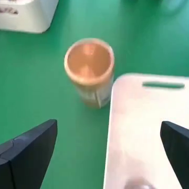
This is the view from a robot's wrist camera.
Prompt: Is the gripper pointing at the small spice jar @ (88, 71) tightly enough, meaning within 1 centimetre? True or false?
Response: false

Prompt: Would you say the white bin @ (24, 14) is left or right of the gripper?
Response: left

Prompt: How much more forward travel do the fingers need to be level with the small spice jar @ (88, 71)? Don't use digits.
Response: twelve centimetres

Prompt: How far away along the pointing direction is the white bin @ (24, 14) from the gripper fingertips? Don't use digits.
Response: twenty-five centimetres

